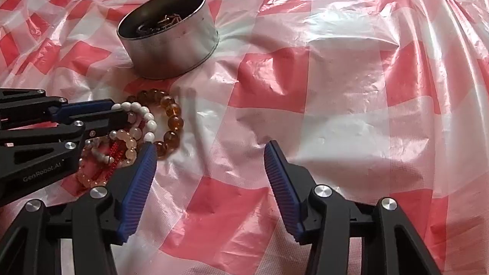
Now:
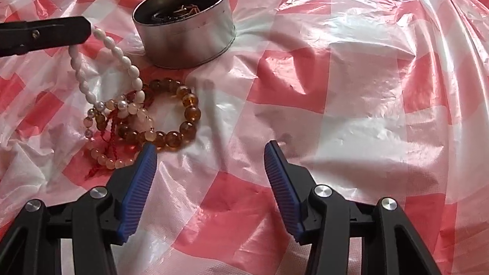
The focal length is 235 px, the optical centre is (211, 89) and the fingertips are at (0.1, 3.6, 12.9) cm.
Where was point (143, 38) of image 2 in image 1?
[129, 51]
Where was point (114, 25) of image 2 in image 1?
[102, 40]
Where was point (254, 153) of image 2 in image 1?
[236, 157]
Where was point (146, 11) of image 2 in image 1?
[130, 25]
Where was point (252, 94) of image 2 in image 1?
[233, 99]
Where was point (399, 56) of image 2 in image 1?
[382, 48]
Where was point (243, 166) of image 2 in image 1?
[226, 170]
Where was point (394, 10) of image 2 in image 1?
[377, 0]
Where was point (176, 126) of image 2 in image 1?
[160, 136]
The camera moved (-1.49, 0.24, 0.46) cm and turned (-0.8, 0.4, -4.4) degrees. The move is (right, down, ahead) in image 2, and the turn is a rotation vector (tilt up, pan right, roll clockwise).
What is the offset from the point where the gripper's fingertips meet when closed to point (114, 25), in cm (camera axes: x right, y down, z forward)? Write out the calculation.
Match in image 1: (102, 40)
Lens distortion: too large to triangulate
Depth ≈ 27.5 cm
Right of the camera ≈ -12.5 cm
Down from the camera ≈ -8.2 cm
From the fingertips = (right, down, depth) − fingertips = (-12.5, -8.2, 27.5) − (0.1, 3.6, 12.9) = (-12.6, -11.8, 14.6) cm
Would closing now pinch that exact spot? no
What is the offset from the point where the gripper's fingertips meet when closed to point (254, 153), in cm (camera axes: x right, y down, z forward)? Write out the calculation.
Match in image 1: (236, 157)
Lens distortion: small
Without the rotation = (236, 157) rotated by (0.8, -0.4, 4.4) degrees = (229, 155)
Shift in x = 229 − 254 = -25 px
Pixels from centre = 229 − 211 = 18 px
Depth = (focal length × move right − pixels from centre × move ahead) ÷ shift = (235 × (-1.49) − 18 × 0.46) ÷ (-25) = (-350.15 − 8.28) ÷ (-25) = -358.43 ÷ (-25) = 14.3 cm
Right of the camera ≈ 2.7 cm
Down from the camera ≈ 4.1 cm
From the fingertips = (right, down, depth) − fingertips = (2.7, 4.1, 14.3) − (0.1, 3.6, 12.9) = (2.6, 0.5, 1.4) cm
Would closing now pinch that exact spot? maybe
